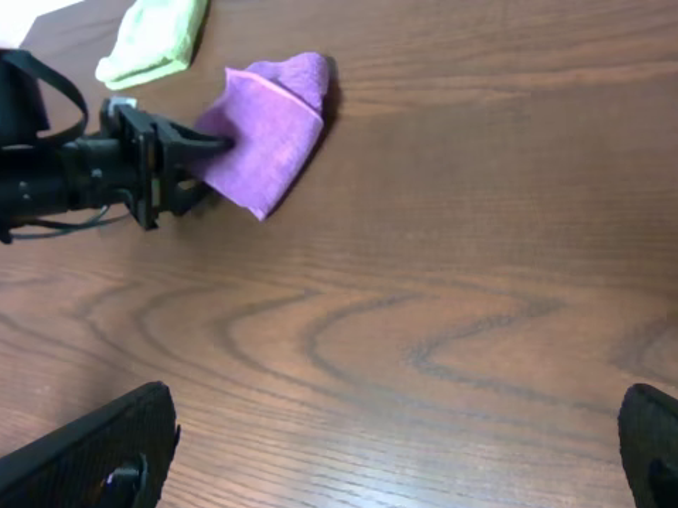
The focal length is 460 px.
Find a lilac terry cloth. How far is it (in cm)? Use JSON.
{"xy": [263, 113], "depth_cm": 44.0}
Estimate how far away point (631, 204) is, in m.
0.32
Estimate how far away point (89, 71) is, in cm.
71.0
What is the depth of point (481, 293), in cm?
33.4
